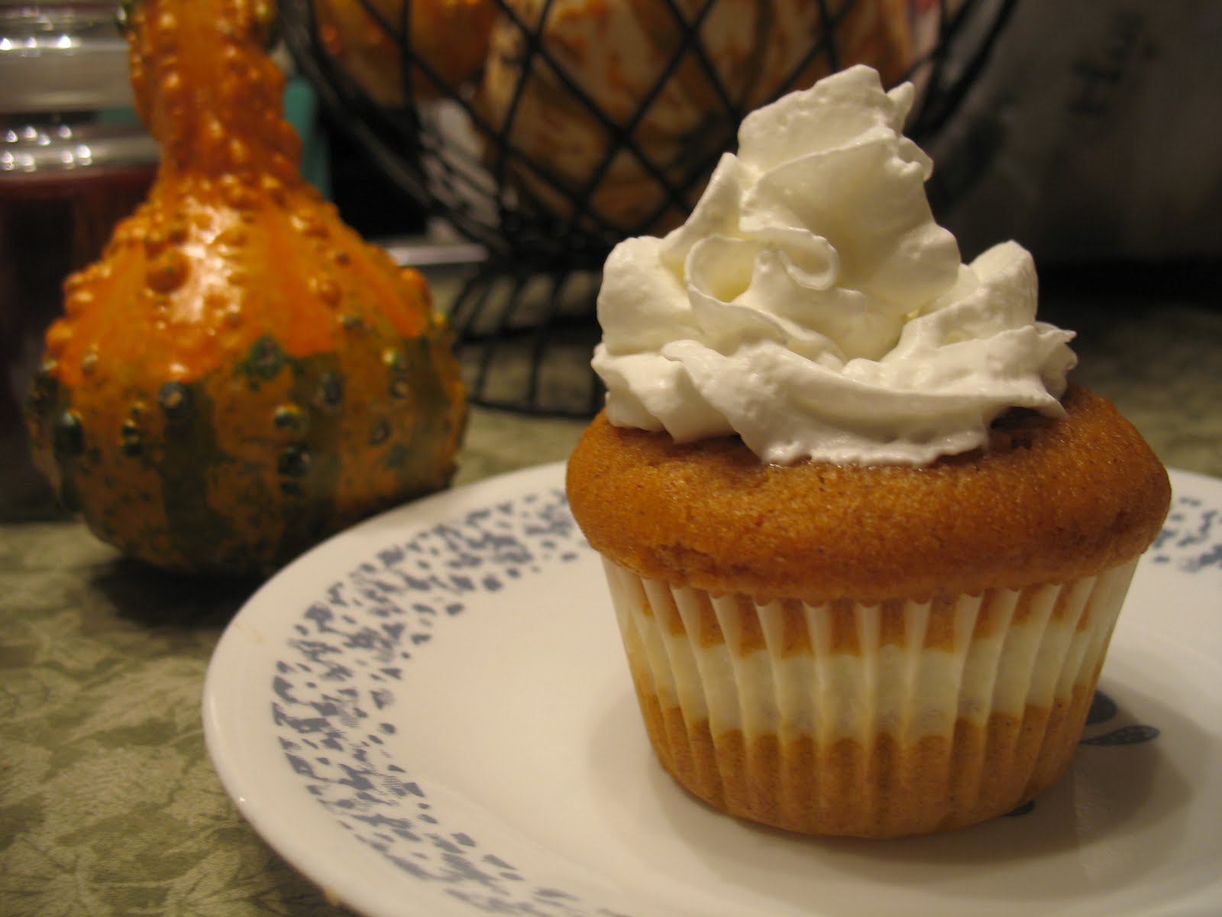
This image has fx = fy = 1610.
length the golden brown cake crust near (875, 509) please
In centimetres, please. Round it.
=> 7 centimetres
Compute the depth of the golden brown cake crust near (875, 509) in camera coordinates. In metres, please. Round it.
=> 0.18 metres
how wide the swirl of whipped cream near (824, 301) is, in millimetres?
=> 58 millimetres
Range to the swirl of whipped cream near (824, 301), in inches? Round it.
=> 8 inches
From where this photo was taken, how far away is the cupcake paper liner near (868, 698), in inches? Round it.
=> 7 inches
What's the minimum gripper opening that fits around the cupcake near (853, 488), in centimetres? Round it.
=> 7 centimetres
